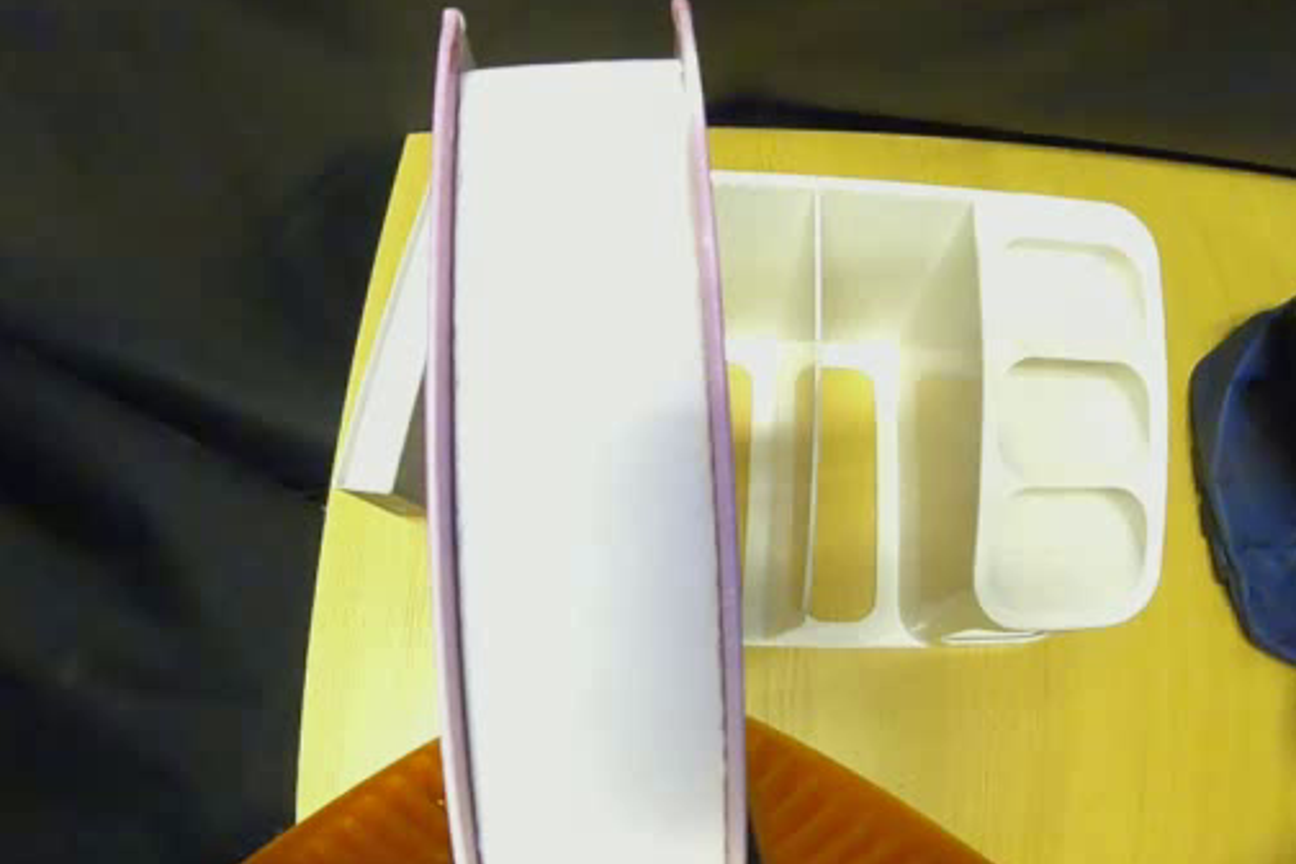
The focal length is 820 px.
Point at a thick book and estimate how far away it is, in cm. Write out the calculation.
Position in the image: (587, 515)
Endpoints: (431, 573), (739, 554)
Apparent size = sqrt((739 - 431)**2 + (573 - 554)**2) = 309 px
Actual size ~ 4.0 cm
Depth = focal length * actual size / apparent size = 820 * 4.0 / 309 = 10.6 cm
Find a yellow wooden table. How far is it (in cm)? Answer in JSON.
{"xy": [1101, 747], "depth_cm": 42.2}
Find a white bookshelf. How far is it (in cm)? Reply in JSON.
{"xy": [960, 412], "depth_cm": 39.9}
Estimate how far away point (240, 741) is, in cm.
77.2
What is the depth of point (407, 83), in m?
0.547
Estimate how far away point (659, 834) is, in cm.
9.3
